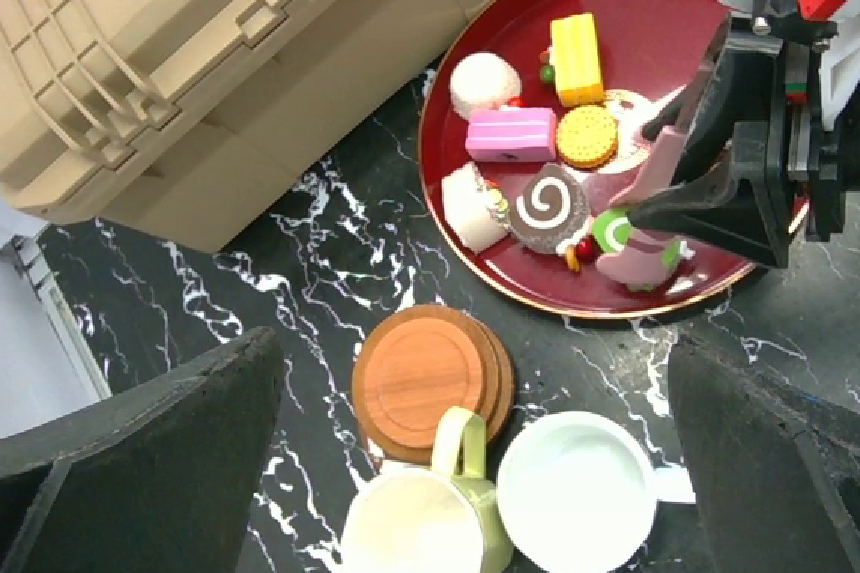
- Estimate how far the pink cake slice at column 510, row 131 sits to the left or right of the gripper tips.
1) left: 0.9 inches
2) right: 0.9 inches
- 2
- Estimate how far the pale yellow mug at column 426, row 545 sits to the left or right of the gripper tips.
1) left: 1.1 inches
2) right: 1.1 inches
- 1
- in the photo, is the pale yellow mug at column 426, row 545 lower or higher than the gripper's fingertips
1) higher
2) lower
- 2
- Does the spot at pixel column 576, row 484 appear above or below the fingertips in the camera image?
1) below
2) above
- 1
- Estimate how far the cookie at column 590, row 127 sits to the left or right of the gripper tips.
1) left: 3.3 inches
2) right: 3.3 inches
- 2
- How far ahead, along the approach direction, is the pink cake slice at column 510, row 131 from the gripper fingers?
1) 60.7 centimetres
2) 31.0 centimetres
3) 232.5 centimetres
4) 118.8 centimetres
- 2
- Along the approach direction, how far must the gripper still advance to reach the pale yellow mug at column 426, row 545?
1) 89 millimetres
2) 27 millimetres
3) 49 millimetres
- 2
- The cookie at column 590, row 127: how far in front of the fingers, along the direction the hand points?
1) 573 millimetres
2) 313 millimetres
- 2
